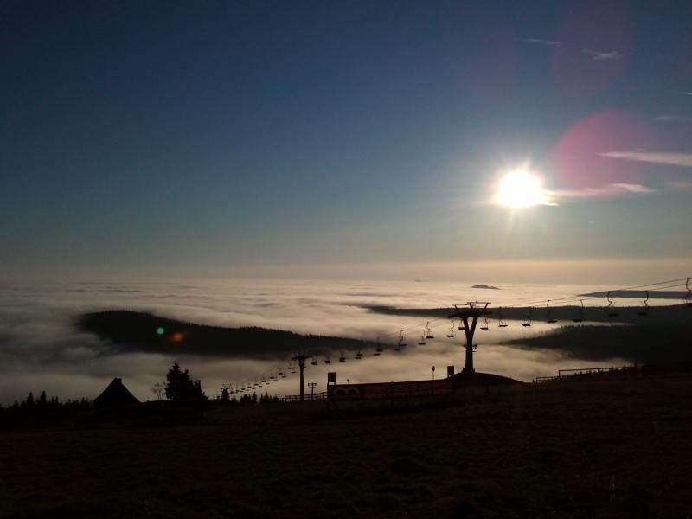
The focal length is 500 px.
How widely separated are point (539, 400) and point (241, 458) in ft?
79.3

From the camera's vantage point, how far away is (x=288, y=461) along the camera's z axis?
20.2 metres

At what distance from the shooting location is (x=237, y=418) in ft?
135

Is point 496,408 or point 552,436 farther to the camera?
point 496,408

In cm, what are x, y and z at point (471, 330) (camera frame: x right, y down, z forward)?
(1628, 923, 6475)

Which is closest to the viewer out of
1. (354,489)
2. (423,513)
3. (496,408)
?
(423,513)

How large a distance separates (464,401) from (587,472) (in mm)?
24452

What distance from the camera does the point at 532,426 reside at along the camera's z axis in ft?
86.8

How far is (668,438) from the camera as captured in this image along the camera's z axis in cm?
2102

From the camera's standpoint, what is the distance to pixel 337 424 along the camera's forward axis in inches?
1281

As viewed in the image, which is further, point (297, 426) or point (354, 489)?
point (297, 426)

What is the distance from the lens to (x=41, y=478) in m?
18.3

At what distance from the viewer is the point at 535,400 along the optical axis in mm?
36750

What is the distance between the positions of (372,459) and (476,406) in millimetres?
18525

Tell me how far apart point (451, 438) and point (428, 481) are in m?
8.26

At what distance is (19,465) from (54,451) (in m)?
3.66

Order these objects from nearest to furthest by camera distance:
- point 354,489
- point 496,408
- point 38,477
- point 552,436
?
1. point 354,489
2. point 38,477
3. point 552,436
4. point 496,408

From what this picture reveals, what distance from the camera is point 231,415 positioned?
43844mm

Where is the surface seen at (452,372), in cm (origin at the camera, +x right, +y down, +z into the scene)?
(1021, 1079, 4784)

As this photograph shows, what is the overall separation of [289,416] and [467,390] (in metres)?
19.8

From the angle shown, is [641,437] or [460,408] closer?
[641,437]

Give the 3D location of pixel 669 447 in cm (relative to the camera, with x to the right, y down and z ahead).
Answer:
(1252, 729, 1941)

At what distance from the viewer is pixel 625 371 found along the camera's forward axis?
6297 centimetres
